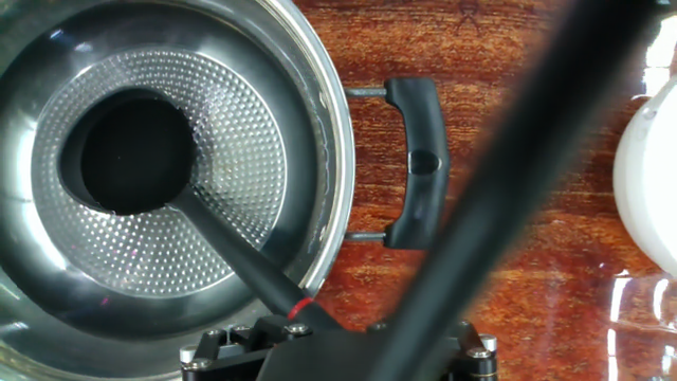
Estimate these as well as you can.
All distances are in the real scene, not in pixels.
Next, the distance between the spot at pixel column 222, row 124 and the spot at pixel column 178, row 165. -> roughly 1.9 inches
Straight-line distance, the spot at pixel column 281, row 42 to the spot at pixel column 656, row 46? -> roughly 12.7 inches
farther from camera: the spot at pixel column 452, row 166 or the spot at pixel column 281, row 42? -> the spot at pixel column 452, row 166
Need the closer of the spot at pixel column 656, row 46 and the spot at pixel column 47, row 279 to the camera. -> the spot at pixel column 47, row 279
distance the spot at pixel column 47, row 279 and the spot at pixel column 182, row 115 -> roughly 6.1 inches
Under 11 inches from the camera, the spot at pixel column 222, row 124? -> no
is the spot at pixel column 178, row 165 closer than 20 inches to the camera -> yes
What's the camera's distance to the spot at pixel column 182, row 115? -> roughly 14.2 inches
